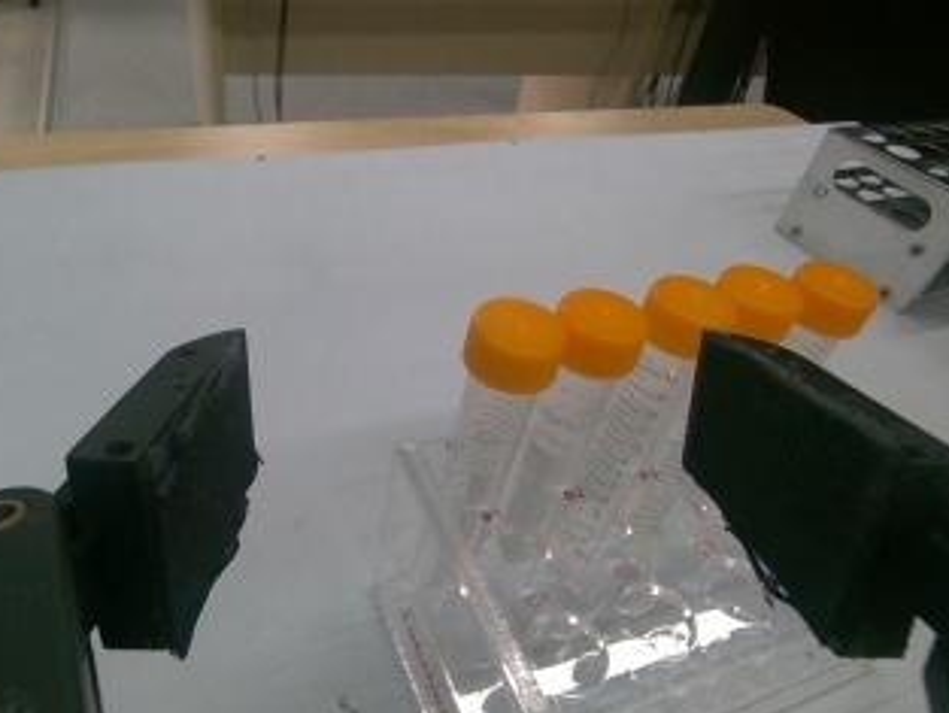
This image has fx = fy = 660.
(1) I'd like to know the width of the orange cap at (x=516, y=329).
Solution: The orange cap at (x=516, y=329): about 20 millimetres.
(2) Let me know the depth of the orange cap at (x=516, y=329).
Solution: I'd say 138 millimetres.
